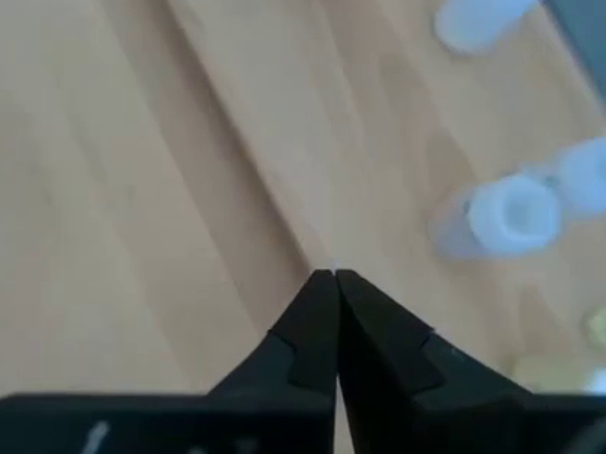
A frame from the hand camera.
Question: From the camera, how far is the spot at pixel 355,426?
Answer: 84 mm

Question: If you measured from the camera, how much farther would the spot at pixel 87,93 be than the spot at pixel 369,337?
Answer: 204 mm

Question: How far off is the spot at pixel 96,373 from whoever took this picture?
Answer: 263 mm

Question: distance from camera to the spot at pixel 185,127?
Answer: 286 mm

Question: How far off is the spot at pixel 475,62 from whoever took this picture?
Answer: 273 mm

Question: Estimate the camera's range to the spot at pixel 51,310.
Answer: 263 mm

